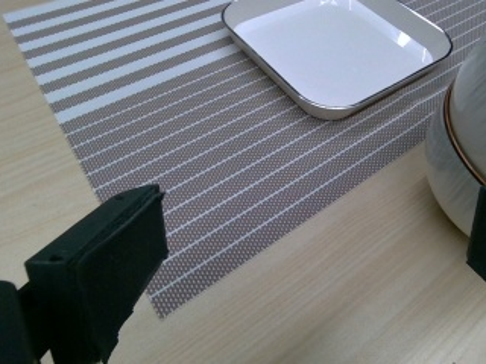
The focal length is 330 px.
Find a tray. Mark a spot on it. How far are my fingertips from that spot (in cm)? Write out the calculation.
Where the fingertips would meet: at (315, 203), depth: about 11.4 cm
Tray: at (342, 49), depth: about 28.1 cm
Ahead = object depth - fingertip depth = 28.1 - 11.4 = 16.7 cm
Right of the fingertips: about 3.8 cm
Down from the fingertips: about -12.1 cm
Distance = sqrt(ahead^2 + right^2 + down^2) = sqrt(16.7^2 + 3.8^2 + (-12.1)^2) = 21.0 cm
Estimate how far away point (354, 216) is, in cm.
19.8
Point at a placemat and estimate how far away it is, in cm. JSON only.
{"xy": [178, 119], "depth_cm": 23.0}
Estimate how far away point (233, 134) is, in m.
0.226
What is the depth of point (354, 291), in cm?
17.4
